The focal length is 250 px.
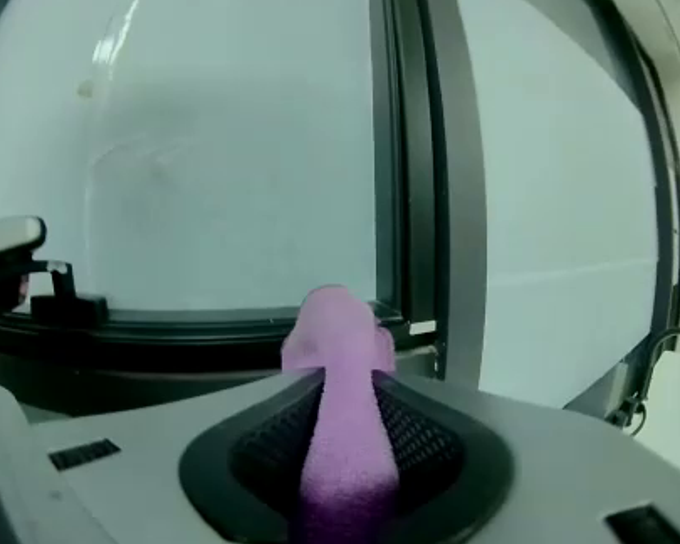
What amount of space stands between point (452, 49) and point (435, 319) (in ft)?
1.13

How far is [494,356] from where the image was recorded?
0.38 metres

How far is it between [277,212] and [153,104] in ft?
0.74

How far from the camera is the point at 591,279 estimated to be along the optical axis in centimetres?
43.5

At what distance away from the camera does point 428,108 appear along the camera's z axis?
240 mm

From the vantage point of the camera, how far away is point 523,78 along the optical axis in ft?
1.11

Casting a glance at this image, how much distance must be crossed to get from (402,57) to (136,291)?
17.13 inches

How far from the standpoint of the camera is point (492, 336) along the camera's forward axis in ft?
1.23

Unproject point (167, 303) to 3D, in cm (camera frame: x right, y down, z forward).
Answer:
(-22.1, 4.3, 29.5)

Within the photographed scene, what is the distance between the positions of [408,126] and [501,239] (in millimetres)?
243

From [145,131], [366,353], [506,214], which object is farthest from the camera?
[506,214]

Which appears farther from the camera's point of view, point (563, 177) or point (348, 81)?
point (563, 177)

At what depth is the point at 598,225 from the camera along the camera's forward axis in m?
0.42

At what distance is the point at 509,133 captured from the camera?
0.34 meters

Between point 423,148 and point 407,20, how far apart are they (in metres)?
0.18

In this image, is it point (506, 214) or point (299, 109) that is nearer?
point (299, 109)

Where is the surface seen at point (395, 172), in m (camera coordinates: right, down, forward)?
(0.064, -0.116, 0.276)

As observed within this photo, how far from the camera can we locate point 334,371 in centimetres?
10.2

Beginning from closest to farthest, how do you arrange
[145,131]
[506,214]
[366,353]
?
[366,353], [145,131], [506,214]

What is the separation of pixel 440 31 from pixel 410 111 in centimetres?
13.8

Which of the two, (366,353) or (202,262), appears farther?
(202,262)

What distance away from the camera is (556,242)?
0.39 metres

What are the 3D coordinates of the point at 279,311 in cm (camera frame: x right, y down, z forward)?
(-7.5, 5.0, 31.5)
